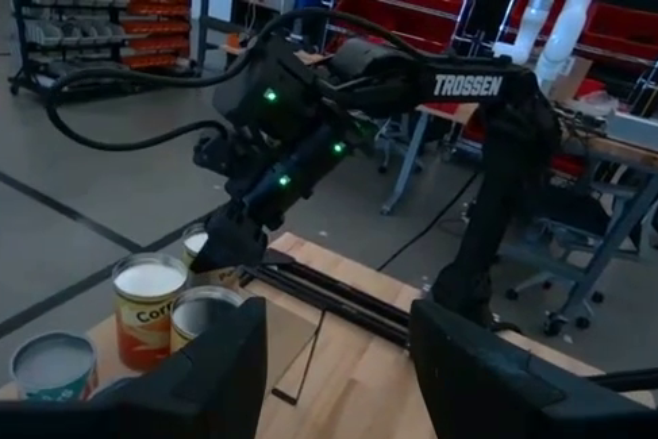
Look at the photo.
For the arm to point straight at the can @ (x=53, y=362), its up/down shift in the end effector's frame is 16cm down.
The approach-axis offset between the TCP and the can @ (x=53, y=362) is 21cm.
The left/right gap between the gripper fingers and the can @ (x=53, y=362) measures 22cm to the left.
